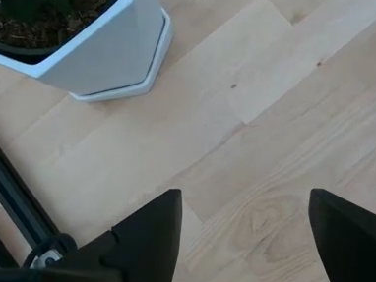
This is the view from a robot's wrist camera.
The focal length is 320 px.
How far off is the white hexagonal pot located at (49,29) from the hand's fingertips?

17.8 centimeters

